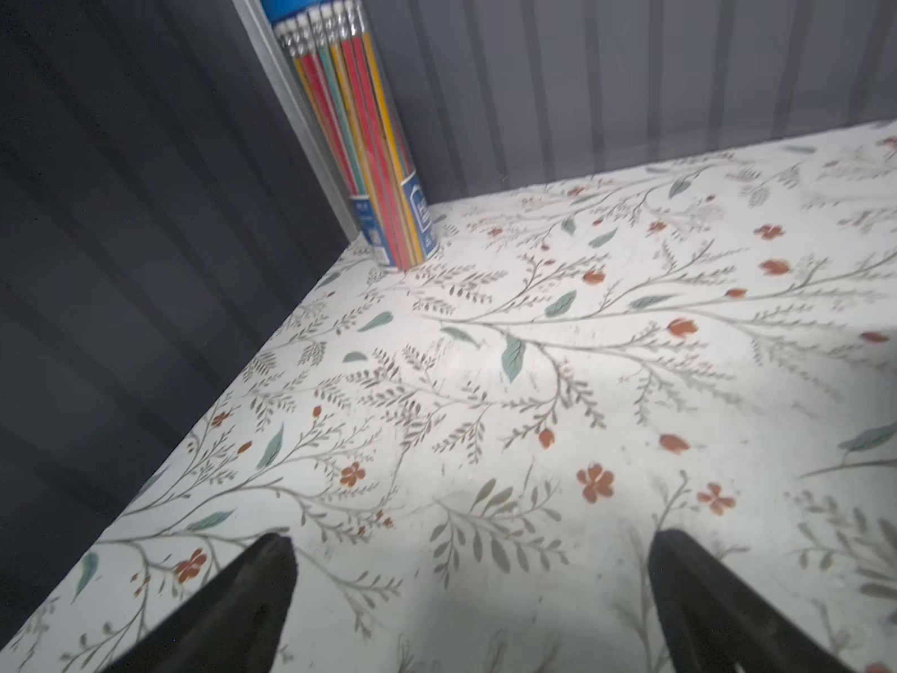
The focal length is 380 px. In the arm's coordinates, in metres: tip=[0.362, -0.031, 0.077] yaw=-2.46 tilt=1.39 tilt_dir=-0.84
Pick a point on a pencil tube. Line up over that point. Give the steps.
Pencil tube: pixel (369, 143)
Where the gripper would land: (520, 640)
Gap right in the image: about -0.066 m
Gap up in the image: about 0.283 m
Image right, in the arm's axes = (cos(yaw), sin(yaw)) = (cos(-2.46), sin(-2.46)) = (-0.777, -0.630)
Image up, in the arm's axes = (-sin(yaw), cos(yaw)) = (0.630, -0.777)
Move = gap right * image right + gap up * image up = -0.066 * (-0.777, -0.630) + 0.283 * (0.630, -0.777) = (0.230, -0.178) m
New position = tip + move = (0.362, -0.031) + (0.230, -0.178) = (0.592, -0.209) m
Distance to move = sqrt(0.230^2 + (-0.178)^2) = 0.291 m
Lined up before moving (within 0.02 m)? 0.291 >= 0.02, so no
